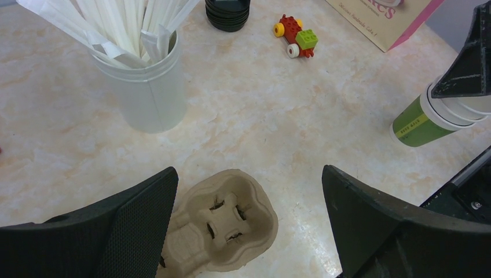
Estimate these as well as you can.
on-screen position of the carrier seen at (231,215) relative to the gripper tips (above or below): below
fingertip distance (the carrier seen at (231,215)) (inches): 7.9
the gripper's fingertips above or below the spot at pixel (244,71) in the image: below
